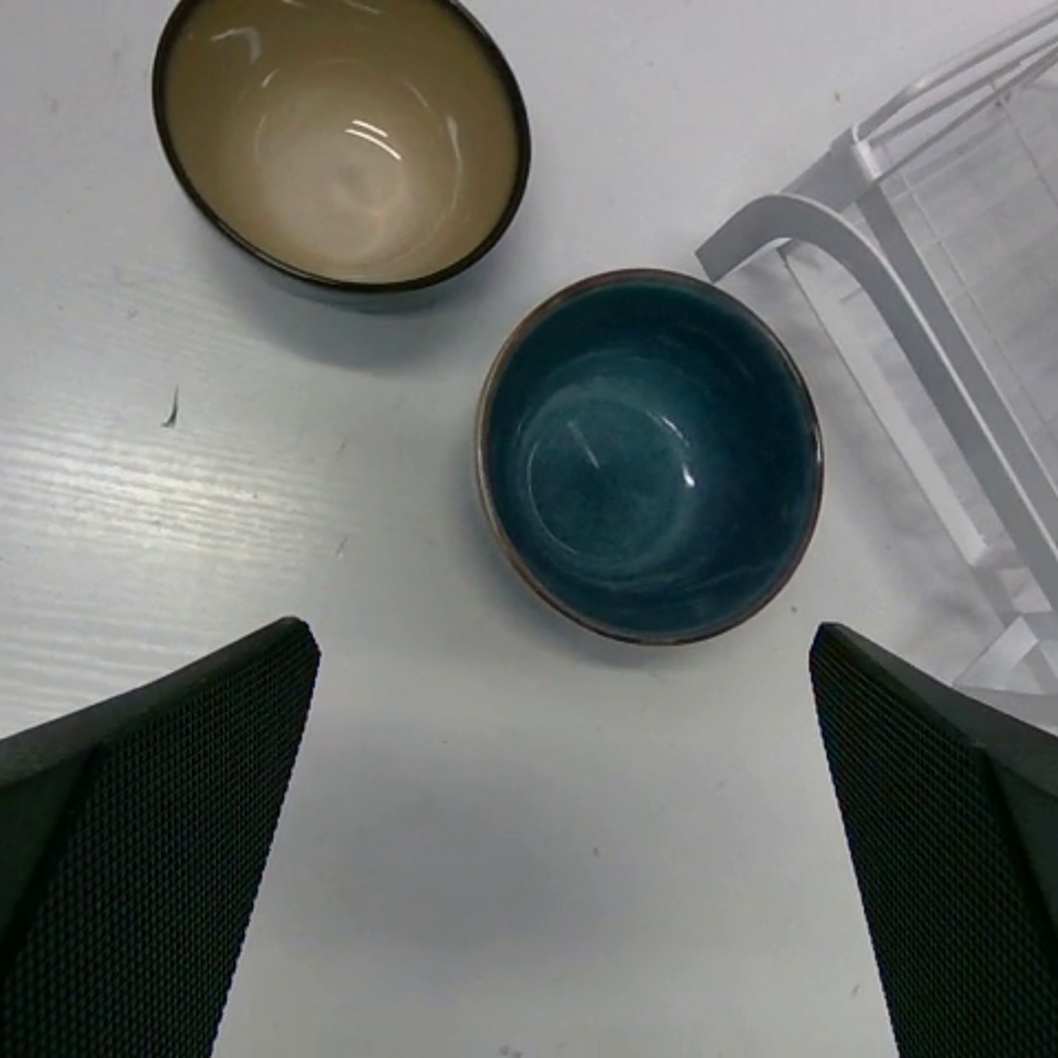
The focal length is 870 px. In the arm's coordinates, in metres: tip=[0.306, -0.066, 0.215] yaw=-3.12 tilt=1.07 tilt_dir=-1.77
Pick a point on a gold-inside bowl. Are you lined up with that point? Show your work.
Gold-inside bowl: at (344, 133)
Where the gripper would land if it went straight down: (387, 647)
Offset right in the picture ≈ -0.030 m
Offset up in the picture ≈ 0.201 m
Picture right, in the arm's axes = (cos(yaw), sin(yaw)) = (cos(-3.12), sin(-3.12)) = (-1.000, -0.022)
Picture up, in the arm's axes = (-sin(yaw), cos(yaw)) = (0.022, -1.000)
Move = offset right × picture right + offset up × picture up = -0.030 × (-1.000, -0.022) + 0.201 × (0.022, -1.000) = (0.034, -0.200) m
Target = tip + move = (0.306, -0.066) + (0.034, -0.200) = (0.340, -0.266) m
Length of the move = √(0.034² + (-0.200)²) = 0.203 m
Lined up (within 0.02 m)? 0.203 ≥ 0.02, so no
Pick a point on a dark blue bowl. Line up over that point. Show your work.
Dark blue bowl: at (649, 450)
Where the gripper would land if it went straight down: (387, 647)
Offset right in the picture ≈ 0.107 m
Offset up in the picture ≈ 0.088 m
Picture right, in the arm's axes = (cos(yaw), sin(yaw)) = (cos(-3.12), sin(-3.12)) = (-1.000, -0.022)
Picture up, in the arm's axes = (-sin(yaw), cos(yaw)) = (0.022, -1.000)
Move = offset right × picture right + offset up × picture up = 0.107 × (-1.000, -0.022) + 0.088 × (0.022, -1.000) = (-0.105, -0.090) m
Target = tip + move = (0.306, -0.066) + (-0.105, -0.090) = (0.201, -0.156) m
Length of the move = √((-0.105)² + (-0.090)²) = 0.138 m
Lined up already (within 0.02 m)? 0.138 ≥ 0.02, so no
